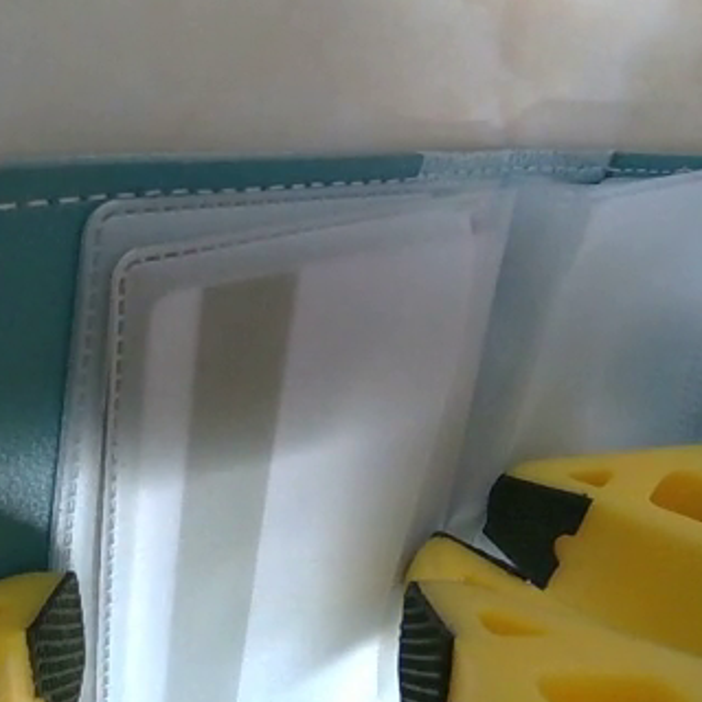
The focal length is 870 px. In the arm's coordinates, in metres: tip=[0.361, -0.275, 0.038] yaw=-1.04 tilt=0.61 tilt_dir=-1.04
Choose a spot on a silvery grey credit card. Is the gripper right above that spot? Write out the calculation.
Silvery grey credit card: pixel (251, 496)
Where the gripper would land: (181, 551)
Offset right in the picture ≈ 0.010 m
Offset up in the picture ≈ 0.003 m
Picture right, in the arm's axes = (cos(yaw), sin(yaw)) = (cos(-1.04), sin(-1.04)) = (0.506, -0.862)
Picture up, in the arm's axes = (-sin(yaw), cos(yaw)) = (0.862, 0.506)
Move = offset right × picture right + offset up × picture up = 0.010 × (0.506, -0.862) + 0.003 × (0.862, 0.506) = (0.008, -0.007) m
New position = tip + move = (0.361, -0.275) + (0.008, -0.007) = (0.369, -0.282) m
Length of the move = √(0.008² + (-0.007)²) = 0.011 m
Lined up (within 0.02 m)? 0.011 < 0.02, so yes
